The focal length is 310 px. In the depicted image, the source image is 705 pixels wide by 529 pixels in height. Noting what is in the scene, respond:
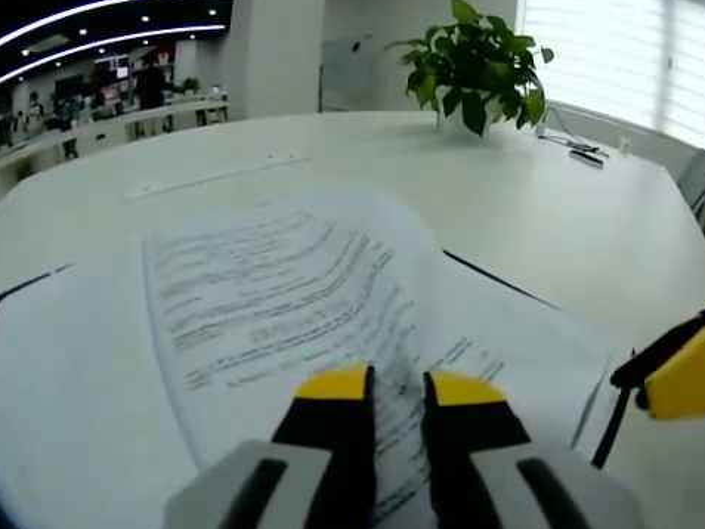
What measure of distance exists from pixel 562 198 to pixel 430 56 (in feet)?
1.639

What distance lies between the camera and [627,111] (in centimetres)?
125.9

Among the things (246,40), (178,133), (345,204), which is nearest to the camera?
(345,204)

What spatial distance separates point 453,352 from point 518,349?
0.032 meters

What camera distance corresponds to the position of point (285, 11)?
2003 millimetres

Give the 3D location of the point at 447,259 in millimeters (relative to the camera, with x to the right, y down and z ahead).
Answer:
(63, -3, 201)

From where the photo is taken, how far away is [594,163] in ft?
1.892

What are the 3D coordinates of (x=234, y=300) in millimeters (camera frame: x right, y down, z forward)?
(-66, 21, 163)

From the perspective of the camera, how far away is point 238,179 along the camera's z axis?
0.369 metres

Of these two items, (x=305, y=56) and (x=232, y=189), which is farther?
(x=305, y=56)

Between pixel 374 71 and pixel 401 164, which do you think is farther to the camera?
pixel 374 71

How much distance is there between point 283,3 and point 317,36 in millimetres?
494

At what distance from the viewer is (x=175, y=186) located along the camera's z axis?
0.348m

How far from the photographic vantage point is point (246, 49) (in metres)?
2.071

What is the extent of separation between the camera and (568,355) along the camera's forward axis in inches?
4.73

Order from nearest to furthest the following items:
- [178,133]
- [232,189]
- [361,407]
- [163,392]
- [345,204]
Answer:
[361,407], [163,392], [345,204], [232,189], [178,133]

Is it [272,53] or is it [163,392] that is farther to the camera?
[272,53]

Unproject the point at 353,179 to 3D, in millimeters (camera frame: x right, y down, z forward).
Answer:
(1, -103, 368)

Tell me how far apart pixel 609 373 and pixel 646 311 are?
0.102 m

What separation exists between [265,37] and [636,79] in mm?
2900

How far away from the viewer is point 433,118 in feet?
3.387

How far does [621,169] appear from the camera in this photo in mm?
611

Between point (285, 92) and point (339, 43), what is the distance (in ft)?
3.555
